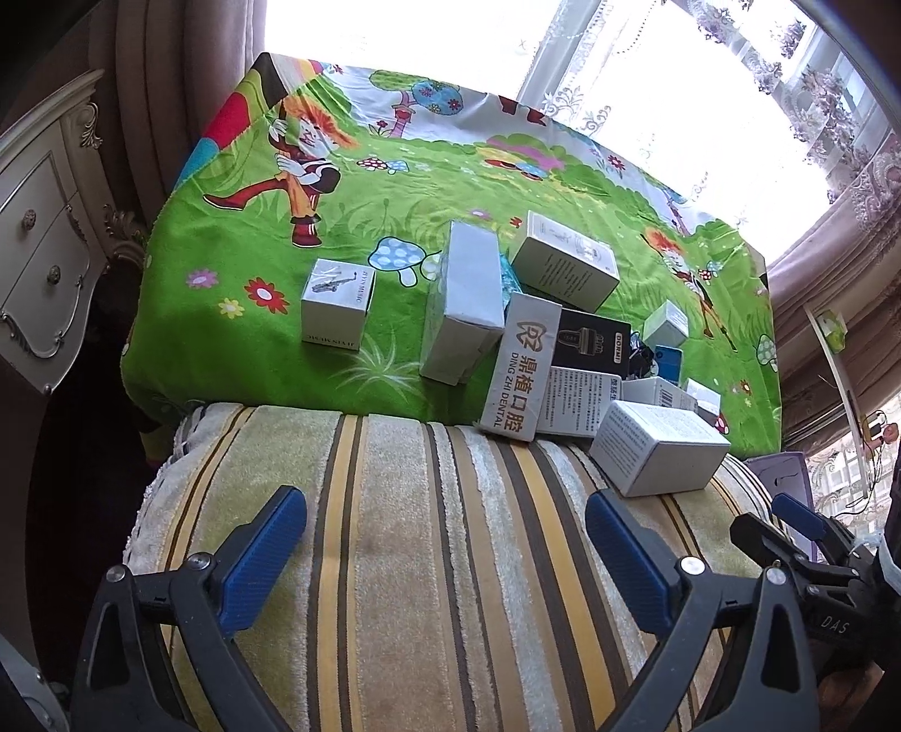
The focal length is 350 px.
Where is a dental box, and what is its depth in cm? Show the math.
Pixel: (521, 366)
Edges: (496, 360), (549, 374)
Apparent size = √((549 - 496)² + (374 - 360)²) = 55 px
Physical size ≈ 3.0 cm
Depth = focal length · physical size / apparent size = 350 · 3.0 / 55 = 19.1 cm
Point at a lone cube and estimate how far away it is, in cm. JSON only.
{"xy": [337, 304], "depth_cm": 19.0}
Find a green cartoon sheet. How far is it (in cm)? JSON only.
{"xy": [237, 237], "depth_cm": 21.3}
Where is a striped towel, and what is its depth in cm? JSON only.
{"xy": [406, 541], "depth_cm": 11.6}
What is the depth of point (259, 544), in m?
0.077
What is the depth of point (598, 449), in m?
0.177
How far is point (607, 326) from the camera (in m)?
0.204
